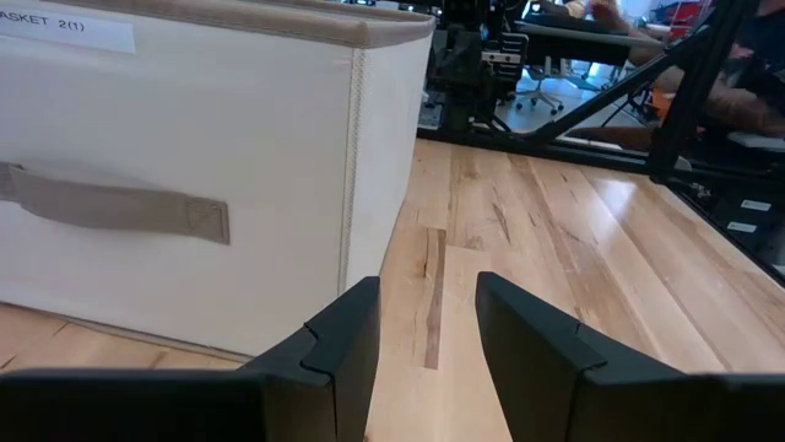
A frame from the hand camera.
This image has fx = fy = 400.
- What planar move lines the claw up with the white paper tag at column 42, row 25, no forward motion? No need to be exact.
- Shift it 0.17 m left and 0.08 m up.
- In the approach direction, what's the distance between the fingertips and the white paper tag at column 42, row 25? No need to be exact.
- 0.10 m.
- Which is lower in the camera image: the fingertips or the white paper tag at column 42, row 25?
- The fingertips are lower in the camera image.
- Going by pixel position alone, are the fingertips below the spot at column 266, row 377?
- No.
